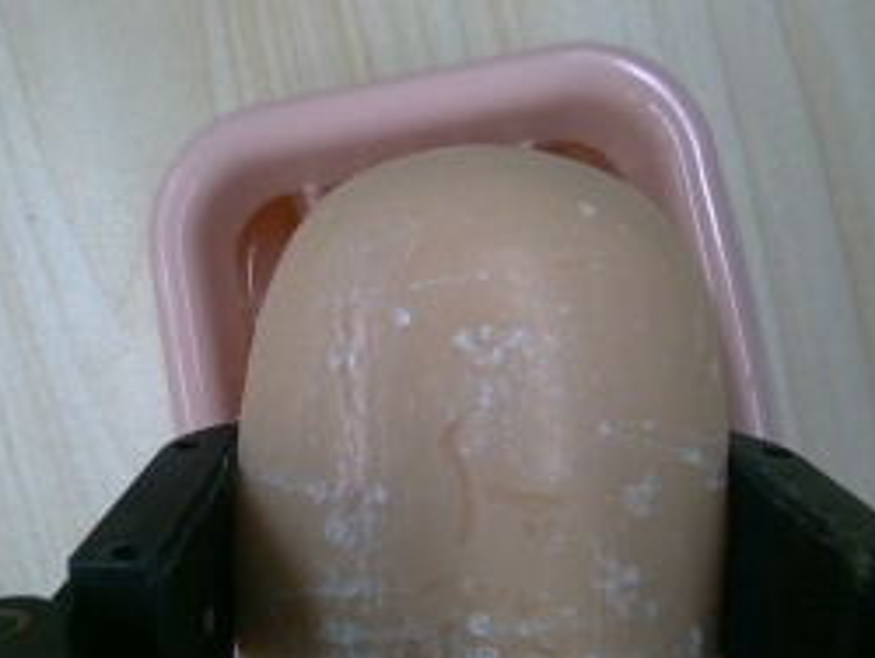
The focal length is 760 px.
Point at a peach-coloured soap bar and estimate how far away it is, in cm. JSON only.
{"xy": [481, 505], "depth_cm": 7.2}
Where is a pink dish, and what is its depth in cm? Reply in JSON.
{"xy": [582, 103], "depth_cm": 11.1}
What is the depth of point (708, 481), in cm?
8.1
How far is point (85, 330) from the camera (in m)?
0.147
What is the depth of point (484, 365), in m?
0.074
